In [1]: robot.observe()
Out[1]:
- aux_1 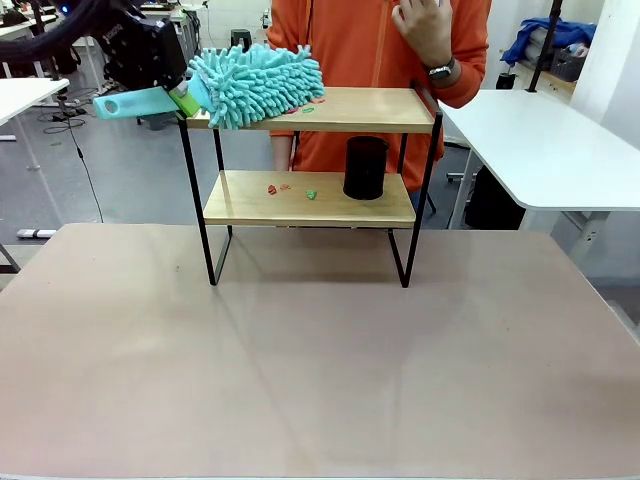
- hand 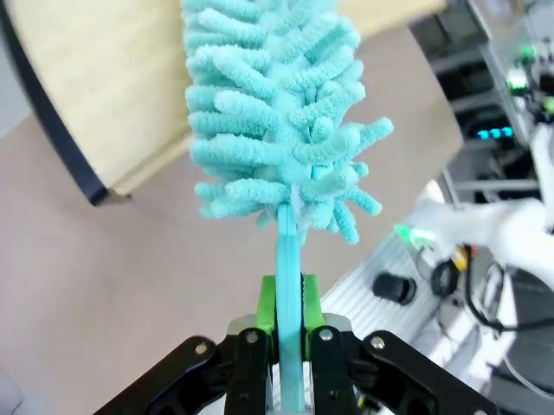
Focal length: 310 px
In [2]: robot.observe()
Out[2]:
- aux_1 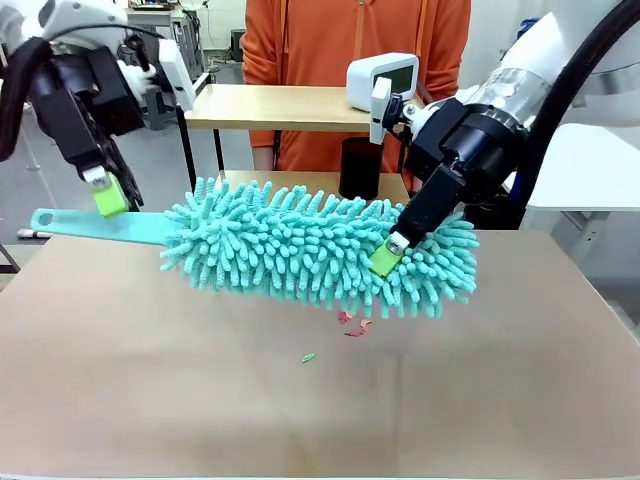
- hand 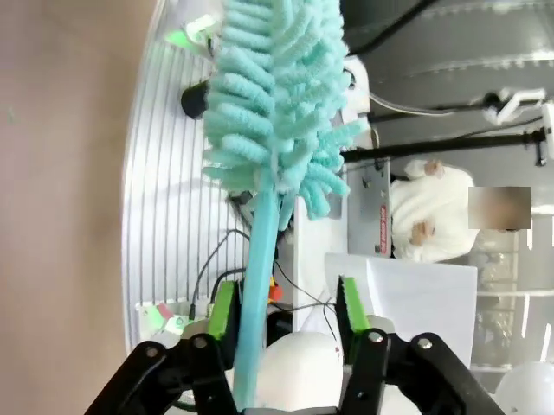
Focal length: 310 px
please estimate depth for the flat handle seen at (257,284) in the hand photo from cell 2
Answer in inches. 4.9 in
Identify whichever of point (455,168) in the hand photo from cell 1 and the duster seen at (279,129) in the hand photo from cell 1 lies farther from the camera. point (455,168) in the hand photo from cell 1
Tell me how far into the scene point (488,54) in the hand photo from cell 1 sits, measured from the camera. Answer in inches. 50.2 in
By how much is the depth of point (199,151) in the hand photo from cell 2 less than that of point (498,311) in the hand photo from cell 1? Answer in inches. 10.8 in
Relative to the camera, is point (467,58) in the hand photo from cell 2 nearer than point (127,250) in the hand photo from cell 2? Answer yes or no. no
